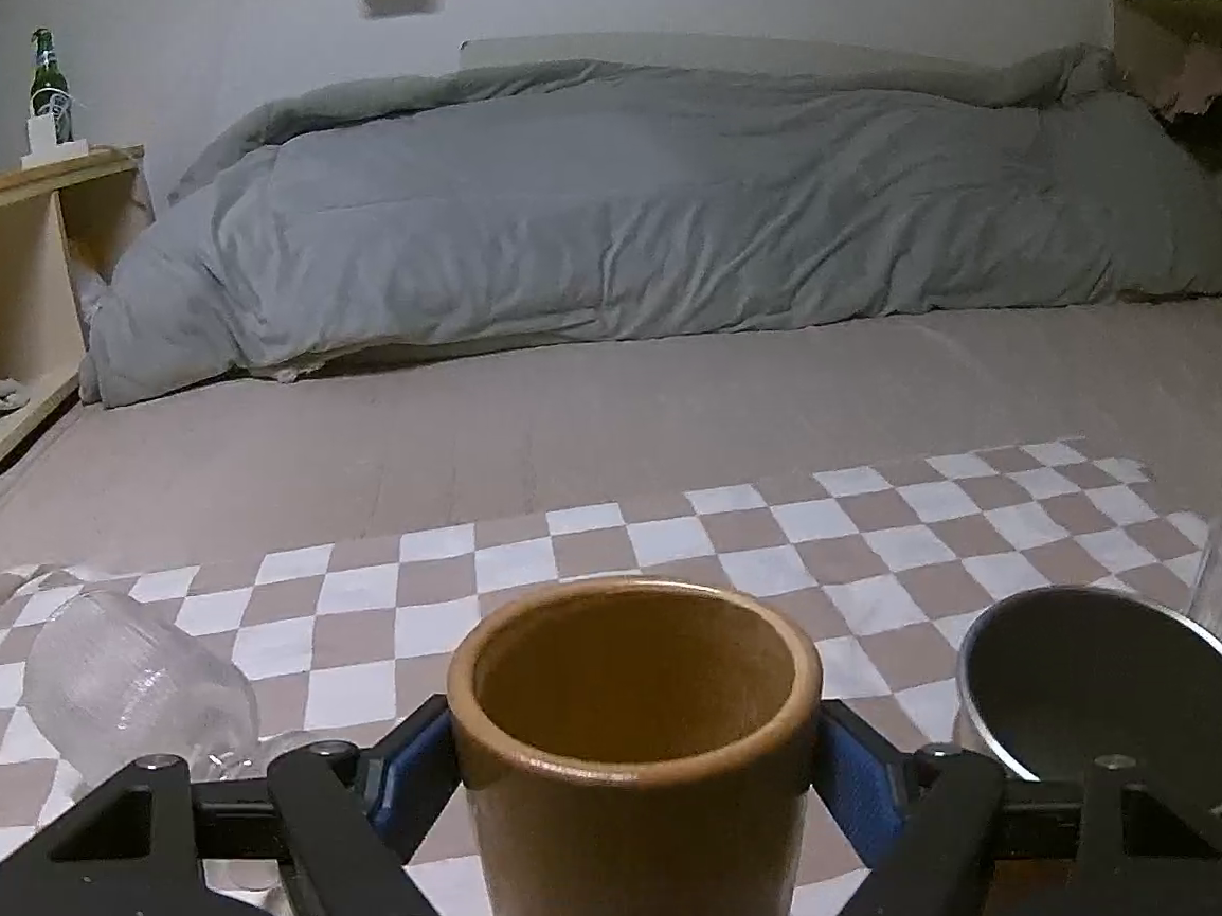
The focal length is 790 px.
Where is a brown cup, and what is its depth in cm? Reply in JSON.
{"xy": [636, 725], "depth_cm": 17.1}
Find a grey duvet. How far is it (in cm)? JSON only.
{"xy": [478, 210], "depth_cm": 92.7}
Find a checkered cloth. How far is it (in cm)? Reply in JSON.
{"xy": [883, 563], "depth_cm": 39.6}
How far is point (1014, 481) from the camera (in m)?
0.462
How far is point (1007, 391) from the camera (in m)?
0.802
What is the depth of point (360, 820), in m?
0.084
